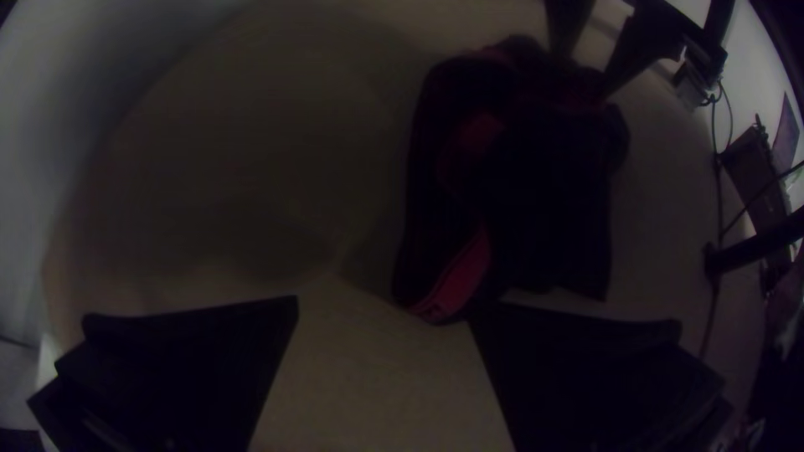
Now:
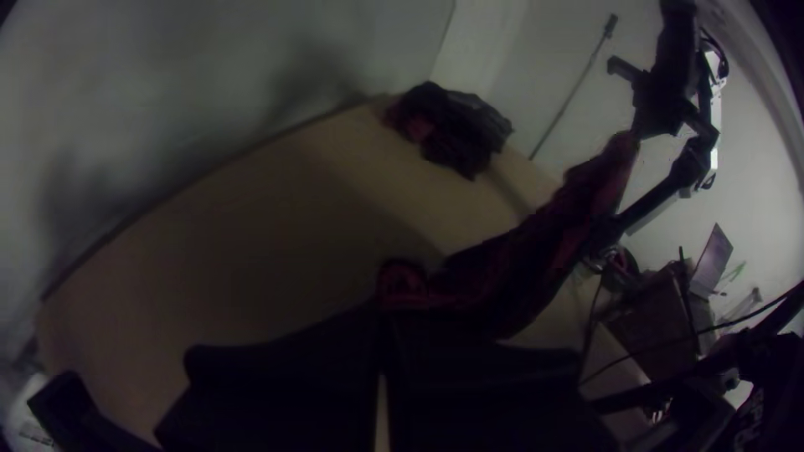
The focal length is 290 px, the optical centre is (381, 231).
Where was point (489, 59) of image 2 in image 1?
out of view
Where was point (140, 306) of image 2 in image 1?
[137, 186]
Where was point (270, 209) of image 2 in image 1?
[306, 25]
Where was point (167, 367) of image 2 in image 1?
[167, 254]
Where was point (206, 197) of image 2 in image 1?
[221, 44]
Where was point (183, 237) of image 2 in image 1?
[194, 86]
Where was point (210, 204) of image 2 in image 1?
[227, 46]
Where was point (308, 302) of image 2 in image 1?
[382, 97]
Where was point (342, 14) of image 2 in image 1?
out of view
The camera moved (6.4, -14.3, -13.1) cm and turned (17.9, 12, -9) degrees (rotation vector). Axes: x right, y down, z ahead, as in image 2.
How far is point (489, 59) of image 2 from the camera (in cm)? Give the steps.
Match in image 1: out of view, so can't triangulate
Depth: about 135.0 cm
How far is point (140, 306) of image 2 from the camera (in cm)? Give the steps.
Match in image 1: (137, 186)
Lens distortion: too large to triangulate
Depth: about 31.1 cm
